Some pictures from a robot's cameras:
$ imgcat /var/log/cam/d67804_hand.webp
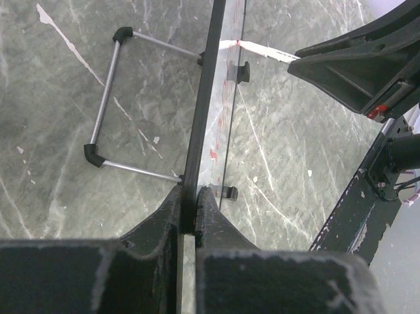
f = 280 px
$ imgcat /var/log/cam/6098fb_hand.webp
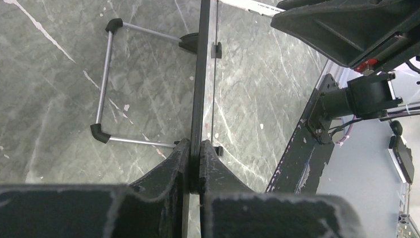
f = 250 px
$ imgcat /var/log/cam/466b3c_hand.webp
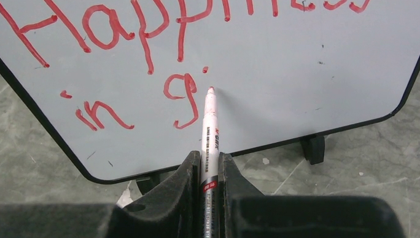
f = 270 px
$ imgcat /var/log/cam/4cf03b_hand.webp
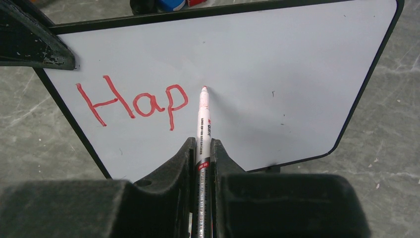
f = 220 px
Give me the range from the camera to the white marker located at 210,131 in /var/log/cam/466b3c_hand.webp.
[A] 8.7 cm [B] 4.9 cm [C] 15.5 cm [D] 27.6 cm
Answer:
C
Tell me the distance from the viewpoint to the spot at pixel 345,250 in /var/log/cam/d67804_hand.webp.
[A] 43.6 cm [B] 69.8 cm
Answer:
A
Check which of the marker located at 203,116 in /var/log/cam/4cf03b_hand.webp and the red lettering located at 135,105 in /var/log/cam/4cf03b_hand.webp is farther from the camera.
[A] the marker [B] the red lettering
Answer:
B
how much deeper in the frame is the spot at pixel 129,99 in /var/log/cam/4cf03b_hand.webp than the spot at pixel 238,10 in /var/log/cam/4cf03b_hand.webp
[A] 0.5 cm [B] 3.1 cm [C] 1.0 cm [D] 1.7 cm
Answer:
B
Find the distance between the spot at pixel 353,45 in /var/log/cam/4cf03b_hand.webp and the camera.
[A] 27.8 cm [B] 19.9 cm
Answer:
B
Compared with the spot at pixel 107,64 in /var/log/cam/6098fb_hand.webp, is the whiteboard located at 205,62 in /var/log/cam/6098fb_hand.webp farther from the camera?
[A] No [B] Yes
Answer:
A
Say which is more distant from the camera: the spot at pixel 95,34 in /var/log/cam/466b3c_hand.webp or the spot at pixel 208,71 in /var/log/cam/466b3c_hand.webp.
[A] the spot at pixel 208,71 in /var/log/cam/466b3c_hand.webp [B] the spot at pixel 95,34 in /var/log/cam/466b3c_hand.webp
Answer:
A
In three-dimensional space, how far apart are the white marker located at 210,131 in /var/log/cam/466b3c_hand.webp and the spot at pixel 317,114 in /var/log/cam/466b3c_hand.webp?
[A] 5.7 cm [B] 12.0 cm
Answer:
B
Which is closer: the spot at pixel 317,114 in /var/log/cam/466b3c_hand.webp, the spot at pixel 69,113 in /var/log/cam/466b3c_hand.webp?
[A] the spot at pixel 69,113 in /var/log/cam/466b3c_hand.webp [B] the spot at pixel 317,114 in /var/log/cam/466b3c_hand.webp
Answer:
A
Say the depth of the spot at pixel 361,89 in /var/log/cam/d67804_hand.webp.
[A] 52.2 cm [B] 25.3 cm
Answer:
B
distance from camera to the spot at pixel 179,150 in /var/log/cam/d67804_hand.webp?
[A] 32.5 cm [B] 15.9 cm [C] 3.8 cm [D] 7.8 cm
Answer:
A
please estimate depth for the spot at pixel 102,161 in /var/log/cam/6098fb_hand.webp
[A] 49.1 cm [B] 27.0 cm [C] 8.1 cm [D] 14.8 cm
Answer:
B
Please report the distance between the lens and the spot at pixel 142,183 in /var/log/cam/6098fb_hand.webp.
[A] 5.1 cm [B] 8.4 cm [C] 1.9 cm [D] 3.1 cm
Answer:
B
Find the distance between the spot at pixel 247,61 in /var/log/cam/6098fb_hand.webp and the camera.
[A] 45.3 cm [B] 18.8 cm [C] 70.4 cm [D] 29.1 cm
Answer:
A
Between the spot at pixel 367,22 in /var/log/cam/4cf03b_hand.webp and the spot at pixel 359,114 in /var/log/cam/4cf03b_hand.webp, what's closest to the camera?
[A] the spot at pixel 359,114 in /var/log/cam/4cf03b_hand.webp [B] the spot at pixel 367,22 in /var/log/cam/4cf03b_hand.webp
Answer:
B
